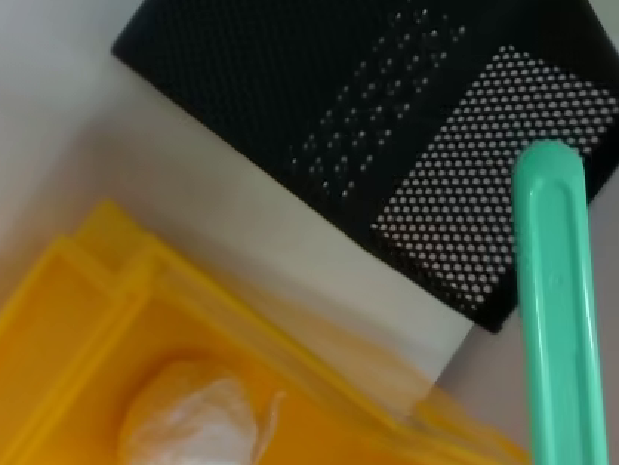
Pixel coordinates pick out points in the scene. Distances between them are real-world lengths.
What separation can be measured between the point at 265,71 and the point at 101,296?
0.230 ft

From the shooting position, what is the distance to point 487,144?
24.9 cm

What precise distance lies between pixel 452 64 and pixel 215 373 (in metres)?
0.164

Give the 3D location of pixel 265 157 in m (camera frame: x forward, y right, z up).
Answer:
(0.214, -0.010, 0.018)

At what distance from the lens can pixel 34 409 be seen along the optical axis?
23.4 cm

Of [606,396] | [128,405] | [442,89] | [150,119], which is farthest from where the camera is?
[606,396]

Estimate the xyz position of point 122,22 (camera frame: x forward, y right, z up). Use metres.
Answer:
(0.252, -0.052, 0.058)

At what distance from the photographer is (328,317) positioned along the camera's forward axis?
377 mm

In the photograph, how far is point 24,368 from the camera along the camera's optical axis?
9.52 inches

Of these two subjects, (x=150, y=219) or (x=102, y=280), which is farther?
(x=150, y=219)

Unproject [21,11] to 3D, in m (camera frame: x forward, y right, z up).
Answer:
(0.233, -0.073, 0.057)

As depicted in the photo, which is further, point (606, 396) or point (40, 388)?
point (606, 396)

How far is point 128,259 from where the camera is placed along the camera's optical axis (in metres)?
0.227

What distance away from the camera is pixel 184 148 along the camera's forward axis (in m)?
0.286

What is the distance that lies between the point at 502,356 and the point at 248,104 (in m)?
0.266

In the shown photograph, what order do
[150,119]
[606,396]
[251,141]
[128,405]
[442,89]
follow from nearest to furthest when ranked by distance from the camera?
[442,89], [251,141], [150,119], [128,405], [606,396]

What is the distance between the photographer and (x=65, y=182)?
267 millimetres

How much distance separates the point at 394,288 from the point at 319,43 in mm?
195

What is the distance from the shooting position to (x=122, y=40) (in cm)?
25.5

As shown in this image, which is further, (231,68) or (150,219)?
(150,219)

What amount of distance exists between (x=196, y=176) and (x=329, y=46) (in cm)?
9.4

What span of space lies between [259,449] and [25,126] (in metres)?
0.141

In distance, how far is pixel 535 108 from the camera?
246 mm
